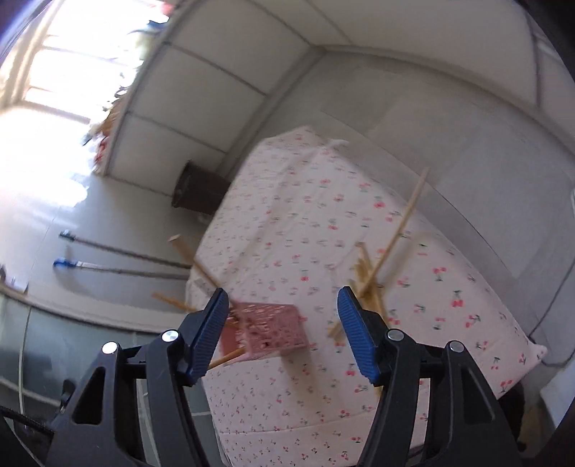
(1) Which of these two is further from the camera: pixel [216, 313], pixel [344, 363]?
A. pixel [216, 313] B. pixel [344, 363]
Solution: B. pixel [344, 363]
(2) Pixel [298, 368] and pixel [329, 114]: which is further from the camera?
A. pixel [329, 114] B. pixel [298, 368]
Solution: A. pixel [329, 114]
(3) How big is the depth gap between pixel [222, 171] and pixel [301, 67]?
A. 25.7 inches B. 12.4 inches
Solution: B. 12.4 inches
